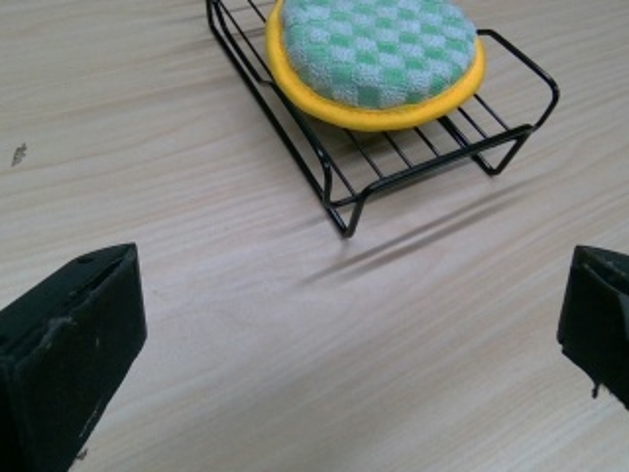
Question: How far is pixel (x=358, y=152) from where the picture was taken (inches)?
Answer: 10.3 inches.

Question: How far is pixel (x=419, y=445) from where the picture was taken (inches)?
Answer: 7.1 inches.

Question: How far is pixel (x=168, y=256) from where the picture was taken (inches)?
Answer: 8.3 inches.

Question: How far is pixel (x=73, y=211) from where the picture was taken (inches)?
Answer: 8.6 inches.

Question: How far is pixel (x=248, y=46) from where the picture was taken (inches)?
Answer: 12.0 inches.

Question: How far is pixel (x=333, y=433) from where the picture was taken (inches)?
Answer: 7.0 inches.

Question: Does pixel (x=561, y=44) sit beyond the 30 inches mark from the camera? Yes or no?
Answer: No.

